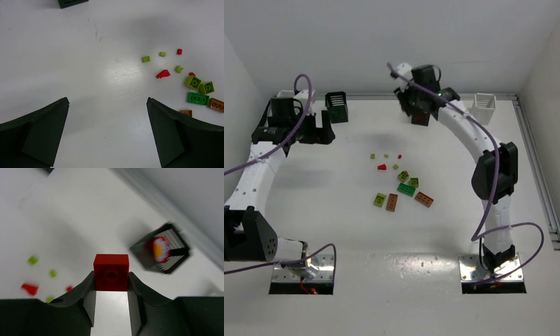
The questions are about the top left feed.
Question: how far forward along the gripper's pointing direction is the small red wedge located at (163, 73) relative to the finger tips
Answer: about 182 mm

Question: how far forward along the gripper's pointing direction is the loose legos located at (198, 99) relative to the finger tips
Answer: about 143 mm

Question: To grab the loose legos located at (198, 99), do I steer left or right?
Answer: right

